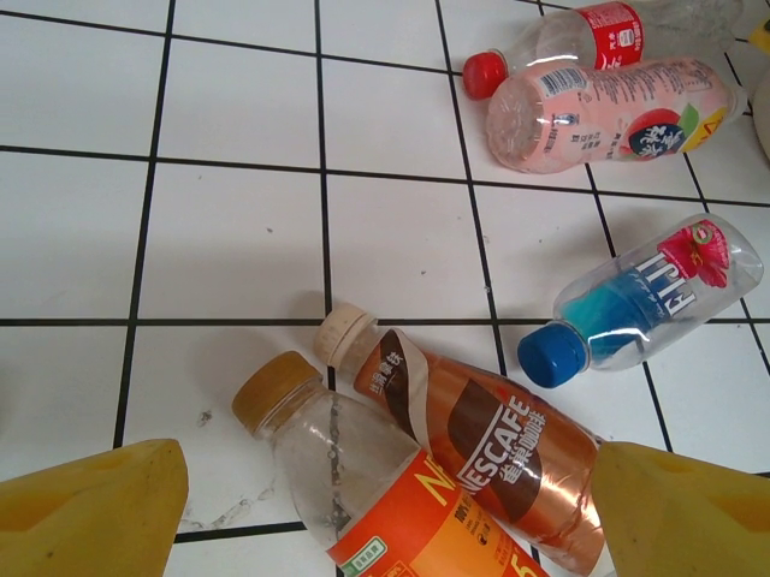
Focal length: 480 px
Which sideways nudge to the pink bottle located at (614, 114) is the risky one with the copper-brown bottle located at (487, 447) nearby, left or right from the camera's view? Format: JSON -> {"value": "left"}
Rotate this picture by 180°. Which side is the pink bottle located at (614, 114) on relative to the orange-labelled bottle located at (361, 493), left or right? Format: JSON -> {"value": "left"}
If the copper-brown bottle located at (487, 447) and the pink bottle located at (614, 114) were slid sideways until both sat on one line of sight from the camera, which would block the view of the other, the copper-brown bottle located at (487, 447) or the pink bottle located at (614, 114)? Format: JSON -> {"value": "the copper-brown bottle"}
Reading the photo row by row from the top, which of the copper-brown bottle located at (487, 447) or the pink bottle located at (614, 114) would you reach first? Format: JSON -> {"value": "the pink bottle"}
If someone denied that the orange-labelled bottle located at (361, 493) is farther from the camera than the pink bottle located at (614, 114), would they be right or wrong? Format: JSON -> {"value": "right"}
To reach the orange-labelled bottle located at (361, 493) starting at the copper-brown bottle located at (487, 447), which would be the wrong way to move in the image, right or left? Format: JSON -> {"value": "right"}
